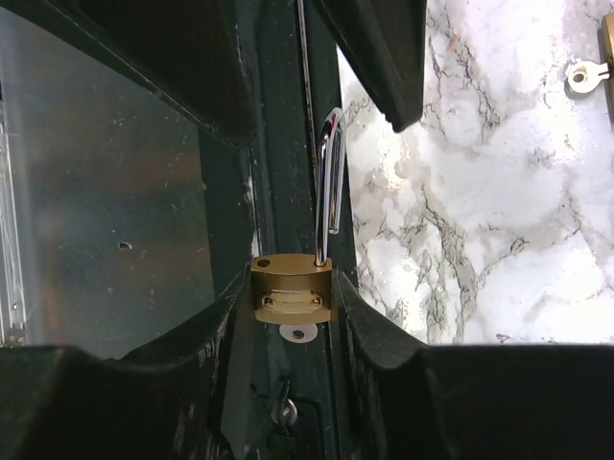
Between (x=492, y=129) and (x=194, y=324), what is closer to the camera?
(x=194, y=324)

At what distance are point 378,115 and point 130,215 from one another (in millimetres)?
314

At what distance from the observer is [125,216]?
1.489ft

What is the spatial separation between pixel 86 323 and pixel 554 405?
1.907 ft

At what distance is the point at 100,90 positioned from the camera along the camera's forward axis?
18.30 inches

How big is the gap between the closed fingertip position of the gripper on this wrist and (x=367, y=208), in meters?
0.179

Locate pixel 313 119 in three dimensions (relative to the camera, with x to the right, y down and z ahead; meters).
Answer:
(0.003, -0.101, 0.336)

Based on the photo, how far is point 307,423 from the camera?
34.7 centimetres

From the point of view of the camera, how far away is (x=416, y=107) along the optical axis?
94 millimetres

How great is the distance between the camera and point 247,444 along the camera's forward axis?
38.0cm

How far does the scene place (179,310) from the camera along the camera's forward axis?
419 mm

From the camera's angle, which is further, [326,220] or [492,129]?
[492,129]

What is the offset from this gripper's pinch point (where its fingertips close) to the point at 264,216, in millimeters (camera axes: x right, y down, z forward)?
(-37, -35, 214)

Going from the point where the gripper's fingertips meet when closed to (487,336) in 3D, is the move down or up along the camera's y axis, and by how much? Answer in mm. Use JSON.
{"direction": "down", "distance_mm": 58}

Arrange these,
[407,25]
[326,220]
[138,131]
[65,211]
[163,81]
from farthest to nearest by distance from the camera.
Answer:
[65,211], [138,131], [326,220], [163,81], [407,25]

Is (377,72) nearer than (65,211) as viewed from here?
Yes

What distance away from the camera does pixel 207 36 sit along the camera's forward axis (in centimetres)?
11.5

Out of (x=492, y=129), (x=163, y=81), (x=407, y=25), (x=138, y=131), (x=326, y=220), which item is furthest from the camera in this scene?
(x=138, y=131)

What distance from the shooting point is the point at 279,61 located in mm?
346

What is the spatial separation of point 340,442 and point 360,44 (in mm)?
348

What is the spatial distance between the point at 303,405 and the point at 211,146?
0.270 meters

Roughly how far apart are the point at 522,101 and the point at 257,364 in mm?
320

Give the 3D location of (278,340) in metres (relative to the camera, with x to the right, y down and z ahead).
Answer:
(-0.030, 0.104, 0.362)

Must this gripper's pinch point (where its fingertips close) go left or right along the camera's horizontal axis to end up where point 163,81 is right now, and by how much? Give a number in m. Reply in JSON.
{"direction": "left", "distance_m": 0.036}

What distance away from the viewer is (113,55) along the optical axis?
10.0 cm

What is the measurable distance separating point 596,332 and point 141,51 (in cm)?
30.0

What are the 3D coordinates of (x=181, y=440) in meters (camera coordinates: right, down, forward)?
(-0.023, 0.037, 0.067)
